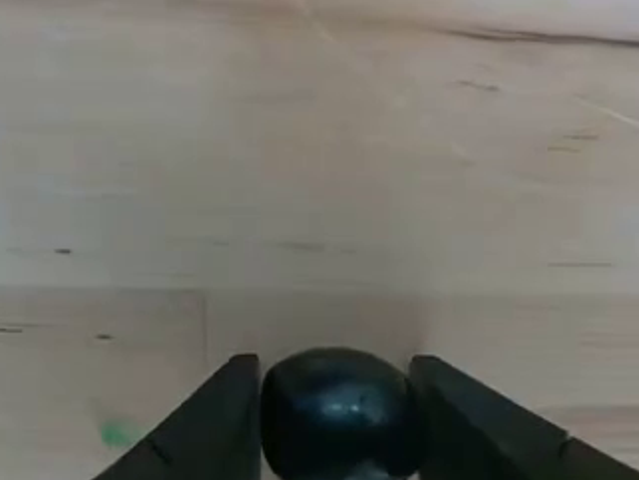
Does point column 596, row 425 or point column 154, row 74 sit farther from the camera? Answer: point column 596, row 425
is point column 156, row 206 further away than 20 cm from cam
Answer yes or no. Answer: no
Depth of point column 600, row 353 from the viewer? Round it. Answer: around 11 cm
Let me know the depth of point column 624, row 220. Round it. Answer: around 10 cm
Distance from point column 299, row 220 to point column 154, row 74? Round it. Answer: around 3 cm
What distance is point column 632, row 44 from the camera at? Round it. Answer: around 9 cm
